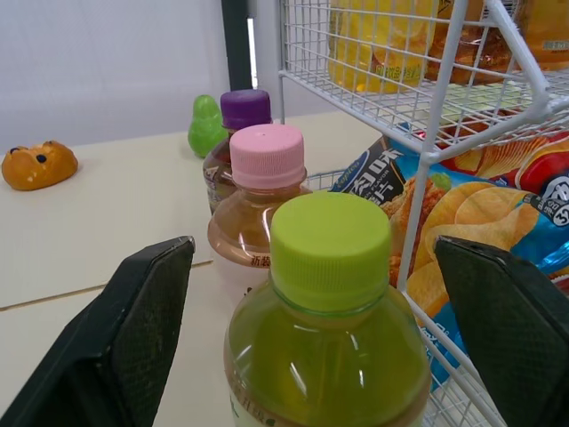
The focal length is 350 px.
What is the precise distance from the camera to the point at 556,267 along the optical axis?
18.2 centimetres

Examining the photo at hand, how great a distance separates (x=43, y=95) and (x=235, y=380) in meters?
0.768

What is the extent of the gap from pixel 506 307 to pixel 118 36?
0.777 meters

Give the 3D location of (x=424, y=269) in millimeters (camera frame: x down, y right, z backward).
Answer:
(30, 78, -195)

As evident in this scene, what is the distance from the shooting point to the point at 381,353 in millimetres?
87

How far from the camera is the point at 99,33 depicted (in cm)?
64.6

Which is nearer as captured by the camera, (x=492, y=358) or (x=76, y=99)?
(x=492, y=358)

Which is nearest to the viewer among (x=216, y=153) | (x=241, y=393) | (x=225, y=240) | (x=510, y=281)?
(x=510, y=281)

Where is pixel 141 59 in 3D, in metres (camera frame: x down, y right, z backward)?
(-0.309, -0.284, -0.688)

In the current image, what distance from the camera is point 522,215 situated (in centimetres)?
18.1

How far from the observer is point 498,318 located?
7.3 cm

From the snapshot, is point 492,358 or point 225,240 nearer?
point 492,358

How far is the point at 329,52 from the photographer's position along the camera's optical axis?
0.227 meters

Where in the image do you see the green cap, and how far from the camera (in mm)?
(330,247), 73 mm

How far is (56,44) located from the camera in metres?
0.632

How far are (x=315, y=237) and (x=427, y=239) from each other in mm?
142

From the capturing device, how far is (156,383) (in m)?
0.071

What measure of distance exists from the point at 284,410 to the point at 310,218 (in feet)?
0.161
